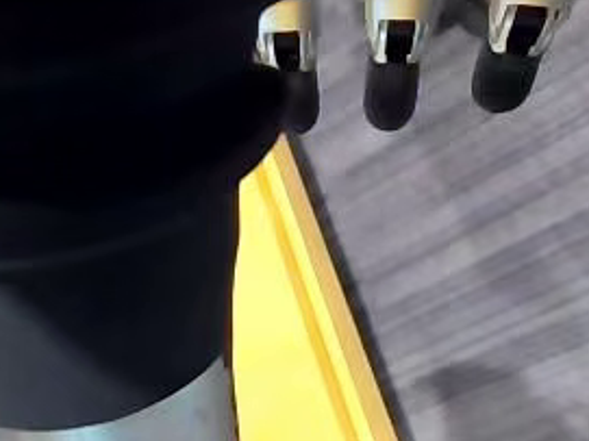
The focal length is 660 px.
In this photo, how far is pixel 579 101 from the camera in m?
0.653

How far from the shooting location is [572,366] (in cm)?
59.4

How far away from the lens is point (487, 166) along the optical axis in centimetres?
67.9

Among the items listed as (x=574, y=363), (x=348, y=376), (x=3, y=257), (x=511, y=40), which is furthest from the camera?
(x=574, y=363)

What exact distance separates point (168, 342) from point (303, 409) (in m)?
0.415

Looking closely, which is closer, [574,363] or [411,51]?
[411,51]

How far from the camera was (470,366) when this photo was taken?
0.636 meters

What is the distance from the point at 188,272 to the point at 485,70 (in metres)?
0.150

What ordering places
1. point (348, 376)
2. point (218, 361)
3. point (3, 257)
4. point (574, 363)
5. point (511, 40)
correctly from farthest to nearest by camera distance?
1. point (574, 363)
2. point (348, 376)
3. point (511, 40)
4. point (218, 361)
5. point (3, 257)

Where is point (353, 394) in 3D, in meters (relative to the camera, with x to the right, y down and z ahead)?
(0.042, 0.123, 0.457)

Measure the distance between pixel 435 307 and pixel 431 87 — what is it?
242 mm

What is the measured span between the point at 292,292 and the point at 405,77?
12.22 inches

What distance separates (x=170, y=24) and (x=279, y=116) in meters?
0.023

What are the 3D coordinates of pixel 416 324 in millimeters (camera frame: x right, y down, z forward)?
(126, 108, 672)

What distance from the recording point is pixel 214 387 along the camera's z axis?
0.260ft

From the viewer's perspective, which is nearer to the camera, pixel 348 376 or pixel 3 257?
pixel 3 257

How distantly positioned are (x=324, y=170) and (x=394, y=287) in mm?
165

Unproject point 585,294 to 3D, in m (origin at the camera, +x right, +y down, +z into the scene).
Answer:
(0.269, 0.068, 0.604)

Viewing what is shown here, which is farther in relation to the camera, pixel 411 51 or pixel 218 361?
pixel 411 51

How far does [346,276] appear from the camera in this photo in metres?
0.721

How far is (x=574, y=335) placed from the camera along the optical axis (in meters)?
0.599

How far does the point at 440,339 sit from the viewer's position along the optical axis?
656 millimetres

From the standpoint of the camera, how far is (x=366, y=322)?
696 millimetres
